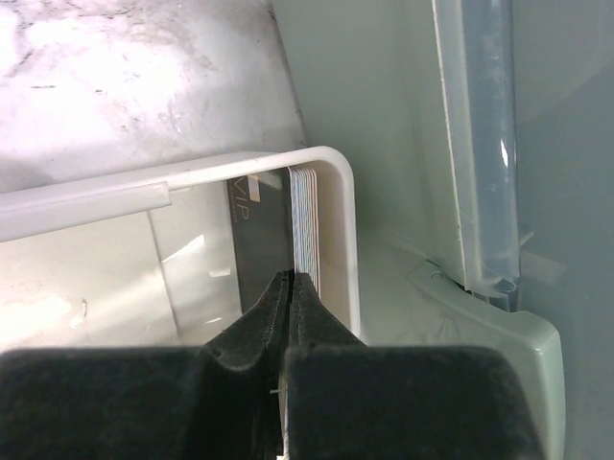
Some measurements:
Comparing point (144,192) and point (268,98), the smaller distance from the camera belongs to point (144,192).
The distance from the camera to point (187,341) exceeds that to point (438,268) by 0.06 m.
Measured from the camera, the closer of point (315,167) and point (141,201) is point (141,201).
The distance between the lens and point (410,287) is 0.14 m.
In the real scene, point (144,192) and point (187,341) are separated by 0.11 m, point to point.
